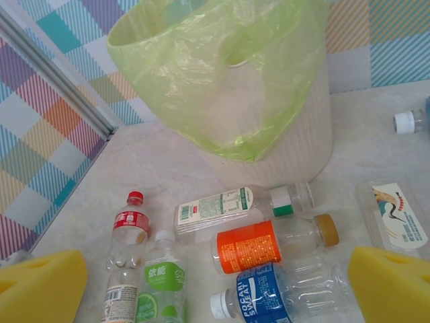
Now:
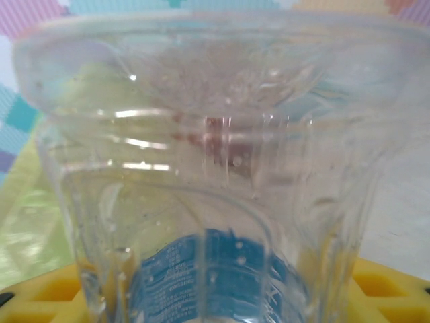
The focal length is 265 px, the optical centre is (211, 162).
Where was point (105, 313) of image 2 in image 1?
on the gripper
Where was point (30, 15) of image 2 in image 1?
out of view
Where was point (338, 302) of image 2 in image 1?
on the gripper
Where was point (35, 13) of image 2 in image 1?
out of view
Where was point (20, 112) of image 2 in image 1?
out of view
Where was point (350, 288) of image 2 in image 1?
on the gripper
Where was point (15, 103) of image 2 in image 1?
out of view
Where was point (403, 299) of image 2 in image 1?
on the gripper
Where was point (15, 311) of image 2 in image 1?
on the gripper
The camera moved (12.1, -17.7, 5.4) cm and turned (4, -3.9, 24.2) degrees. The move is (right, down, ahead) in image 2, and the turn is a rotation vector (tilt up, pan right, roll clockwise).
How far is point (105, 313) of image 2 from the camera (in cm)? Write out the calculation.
Same point in image 1: it moves with the camera, so can't triangulate
Depth ≈ 5.8 cm
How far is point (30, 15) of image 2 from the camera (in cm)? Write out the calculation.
Same point in image 1: out of view, so can't triangulate
Depth ≈ 30.4 cm
